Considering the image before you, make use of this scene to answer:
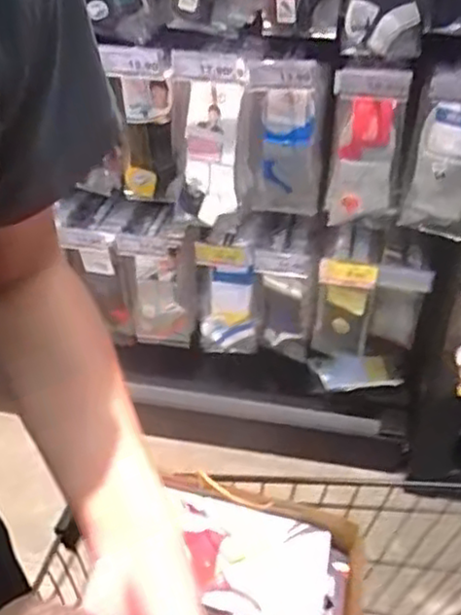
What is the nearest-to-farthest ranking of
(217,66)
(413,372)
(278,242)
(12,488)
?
(12,488)
(217,66)
(278,242)
(413,372)

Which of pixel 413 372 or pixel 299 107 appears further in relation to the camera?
pixel 413 372

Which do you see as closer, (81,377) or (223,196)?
(81,377)

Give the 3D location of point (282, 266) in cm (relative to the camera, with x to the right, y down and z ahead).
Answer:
(9.5, -7.5, 126.3)

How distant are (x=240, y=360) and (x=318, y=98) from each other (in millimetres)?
742

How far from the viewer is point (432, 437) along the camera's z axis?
4.836 ft

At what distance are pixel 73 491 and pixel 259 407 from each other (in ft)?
3.883

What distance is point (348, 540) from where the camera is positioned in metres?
0.719

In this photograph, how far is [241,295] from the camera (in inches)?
55.40

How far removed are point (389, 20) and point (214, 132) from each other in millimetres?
318

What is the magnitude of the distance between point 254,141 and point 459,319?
474mm

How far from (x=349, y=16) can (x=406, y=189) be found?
0.316 m

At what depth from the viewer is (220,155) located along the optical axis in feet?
3.753

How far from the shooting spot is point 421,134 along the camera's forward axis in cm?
111.6

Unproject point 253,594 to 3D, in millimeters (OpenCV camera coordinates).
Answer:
(23, 287, 691)

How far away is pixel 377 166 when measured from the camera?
3.661 feet

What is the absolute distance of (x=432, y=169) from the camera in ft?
3.734

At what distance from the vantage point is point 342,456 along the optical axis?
153.3 centimetres

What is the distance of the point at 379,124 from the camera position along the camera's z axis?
107.9cm

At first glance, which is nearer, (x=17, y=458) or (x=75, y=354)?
(x=75, y=354)

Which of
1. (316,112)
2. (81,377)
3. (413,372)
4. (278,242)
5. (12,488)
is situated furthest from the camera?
(413,372)

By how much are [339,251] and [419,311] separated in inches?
9.52

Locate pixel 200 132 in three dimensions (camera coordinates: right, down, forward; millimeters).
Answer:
(-48, -286, 1147)
